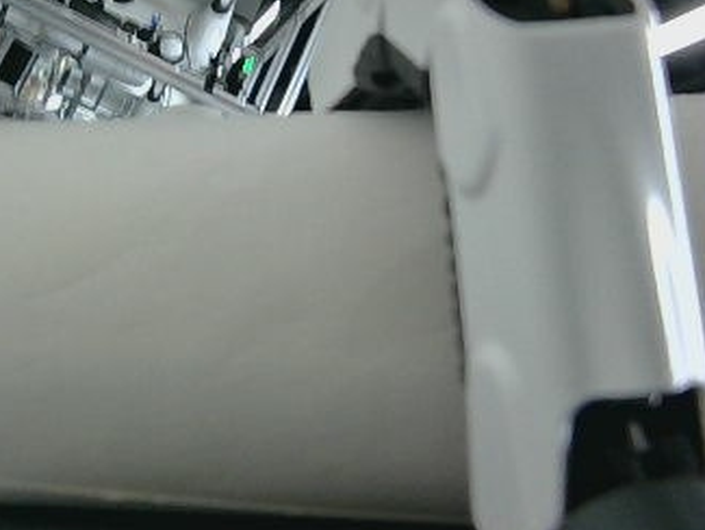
Depth estimate for the spot at (478, 511), please. I need it in millimeters. Answer: The camera sees the spot at (478, 511) at a depth of 93 mm.
Depth estimate for the spot at (430, 381), please. I need it in millimeters. Answer: The camera sees the spot at (430, 381) at a depth of 104 mm.
Depth estimate for the spot at (50, 140), please. I need it in millimeters. Answer: The camera sees the spot at (50, 140) at a depth of 120 mm.
